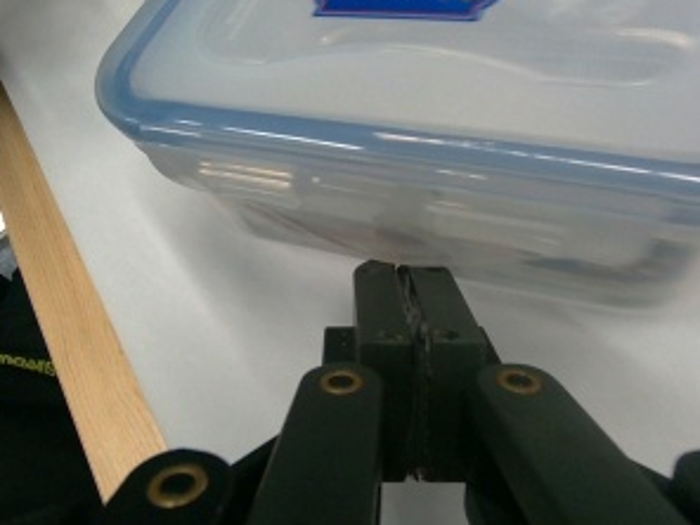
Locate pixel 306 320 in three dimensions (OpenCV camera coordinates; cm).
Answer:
(-1.1, 1.4, 12.5)

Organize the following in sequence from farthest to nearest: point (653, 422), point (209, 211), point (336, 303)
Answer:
point (209, 211) → point (336, 303) → point (653, 422)

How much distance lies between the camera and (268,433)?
0.358 ft

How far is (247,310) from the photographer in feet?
0.437

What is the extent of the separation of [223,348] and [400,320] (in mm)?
70

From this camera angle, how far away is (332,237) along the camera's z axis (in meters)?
0.126

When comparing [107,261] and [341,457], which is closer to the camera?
[341,457]

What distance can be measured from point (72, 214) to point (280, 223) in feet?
0.288

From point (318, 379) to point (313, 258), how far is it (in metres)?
0.069

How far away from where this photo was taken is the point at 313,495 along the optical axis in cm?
5.2

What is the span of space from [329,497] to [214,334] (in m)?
0.097

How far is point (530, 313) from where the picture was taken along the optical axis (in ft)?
0.344

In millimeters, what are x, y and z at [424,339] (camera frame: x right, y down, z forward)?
(12, 12, 82)

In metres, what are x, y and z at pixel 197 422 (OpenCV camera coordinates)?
(-0.039, 0.041, 0.133)

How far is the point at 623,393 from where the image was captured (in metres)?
0.099

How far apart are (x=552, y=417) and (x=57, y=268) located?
0.165 m

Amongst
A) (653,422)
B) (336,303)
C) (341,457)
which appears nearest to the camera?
(341,457)

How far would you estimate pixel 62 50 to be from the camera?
0.698ft

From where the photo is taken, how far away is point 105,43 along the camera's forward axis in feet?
0.678

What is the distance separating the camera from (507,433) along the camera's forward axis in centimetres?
6.1

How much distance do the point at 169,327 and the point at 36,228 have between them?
77 mm

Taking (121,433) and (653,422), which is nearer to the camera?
(653,422)
